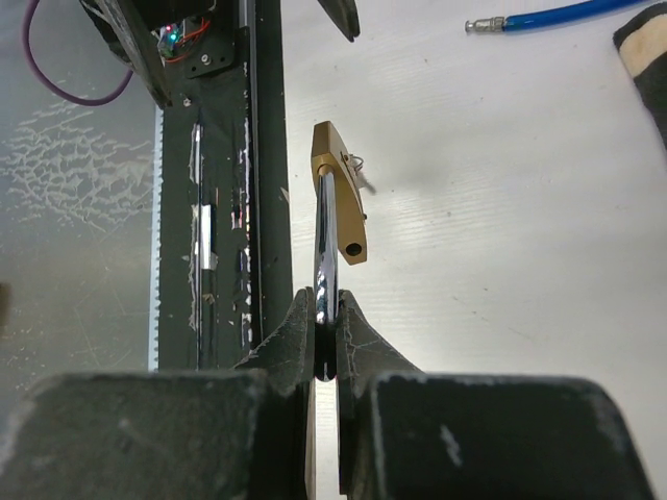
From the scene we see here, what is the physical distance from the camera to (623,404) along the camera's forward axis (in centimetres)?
28.2

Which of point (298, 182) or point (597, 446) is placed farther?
point (298, 182)

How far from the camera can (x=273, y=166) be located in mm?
425

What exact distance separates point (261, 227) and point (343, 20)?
0.27 m

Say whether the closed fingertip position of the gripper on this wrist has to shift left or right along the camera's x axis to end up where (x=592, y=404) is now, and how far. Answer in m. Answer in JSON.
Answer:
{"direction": "right", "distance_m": 0.023}

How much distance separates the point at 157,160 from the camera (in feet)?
1.55

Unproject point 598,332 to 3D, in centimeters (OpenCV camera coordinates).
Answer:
(19.4, 6.0, 29.4)

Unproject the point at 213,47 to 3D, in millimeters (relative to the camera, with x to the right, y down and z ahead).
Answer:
(-138, -234, 462)

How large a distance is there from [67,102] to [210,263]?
346 mm

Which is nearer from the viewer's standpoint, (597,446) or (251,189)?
(597,446)

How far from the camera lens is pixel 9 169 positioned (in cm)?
57.2

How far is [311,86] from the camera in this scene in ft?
1.37

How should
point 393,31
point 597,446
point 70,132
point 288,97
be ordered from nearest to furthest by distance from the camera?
point 597,446, point 393,31, point 288,97, point 70,132

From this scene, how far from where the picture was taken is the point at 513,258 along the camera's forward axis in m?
0.32

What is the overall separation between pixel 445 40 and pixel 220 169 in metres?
0.26

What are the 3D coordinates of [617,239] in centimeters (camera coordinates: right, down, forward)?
(21.1, -0.9, 30.0)

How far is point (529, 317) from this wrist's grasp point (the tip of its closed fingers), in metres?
0.23

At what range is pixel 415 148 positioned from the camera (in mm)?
367

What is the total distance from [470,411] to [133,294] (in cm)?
48.1

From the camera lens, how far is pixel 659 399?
27.5cm

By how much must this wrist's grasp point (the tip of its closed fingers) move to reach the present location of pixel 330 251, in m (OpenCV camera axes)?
(0.001, -0.017, -0.022)

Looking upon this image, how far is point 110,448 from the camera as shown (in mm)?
31

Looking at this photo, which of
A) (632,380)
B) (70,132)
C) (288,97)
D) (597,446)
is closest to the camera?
(597,446)

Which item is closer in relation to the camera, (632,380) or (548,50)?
(632,380)

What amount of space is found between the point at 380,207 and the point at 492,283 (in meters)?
0.12

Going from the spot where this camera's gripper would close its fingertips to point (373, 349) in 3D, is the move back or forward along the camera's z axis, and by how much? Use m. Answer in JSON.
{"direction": "back", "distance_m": 0.060}

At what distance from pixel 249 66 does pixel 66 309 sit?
36.1cm
